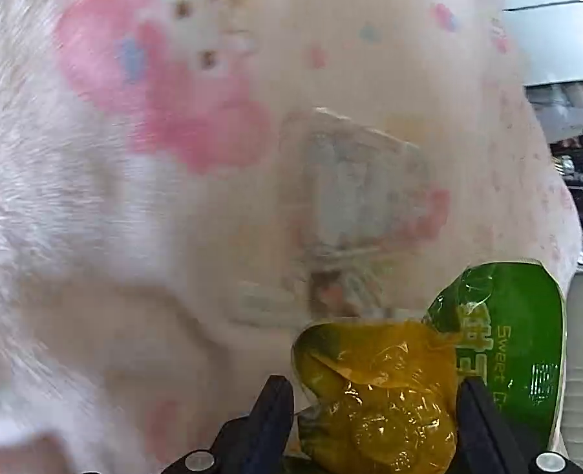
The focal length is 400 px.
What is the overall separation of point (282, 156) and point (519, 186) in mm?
759

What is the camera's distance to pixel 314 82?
0.533 feet

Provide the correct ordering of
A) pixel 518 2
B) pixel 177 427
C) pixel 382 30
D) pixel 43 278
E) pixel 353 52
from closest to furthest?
pixel 43 278 → pixel 177 427 → pixel 353 52 → pixel 382 30 → pixel 518 2

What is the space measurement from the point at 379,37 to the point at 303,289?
16.9 centimetres

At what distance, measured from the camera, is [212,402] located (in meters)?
0.111

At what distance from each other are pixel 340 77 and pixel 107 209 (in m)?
0.136

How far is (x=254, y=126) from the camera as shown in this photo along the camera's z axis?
131mm

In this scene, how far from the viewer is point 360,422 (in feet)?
0.400

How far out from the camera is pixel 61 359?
74 millimetres

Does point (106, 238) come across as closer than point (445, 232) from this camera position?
Yes

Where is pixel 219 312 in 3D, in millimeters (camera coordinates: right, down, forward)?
(-22, 22, 117)

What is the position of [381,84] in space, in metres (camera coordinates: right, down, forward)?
(0.050, -0.092, 0.221)

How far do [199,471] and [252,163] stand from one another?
3.66 inches

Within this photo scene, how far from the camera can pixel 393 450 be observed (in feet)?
0.380

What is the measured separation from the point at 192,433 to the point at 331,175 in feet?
0.383

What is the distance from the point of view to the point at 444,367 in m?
0.133

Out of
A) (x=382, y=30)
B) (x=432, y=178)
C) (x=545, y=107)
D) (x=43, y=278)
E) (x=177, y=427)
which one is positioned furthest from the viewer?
(x=545, y=107)

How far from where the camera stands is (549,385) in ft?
0.392

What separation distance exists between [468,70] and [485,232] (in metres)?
0.187

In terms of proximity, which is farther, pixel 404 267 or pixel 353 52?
pixel 404 267

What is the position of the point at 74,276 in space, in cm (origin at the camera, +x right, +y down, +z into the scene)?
(-4.9, 0.7, 7.9)

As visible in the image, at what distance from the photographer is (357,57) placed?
198mm

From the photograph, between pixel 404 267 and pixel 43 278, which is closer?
pixel 43 278
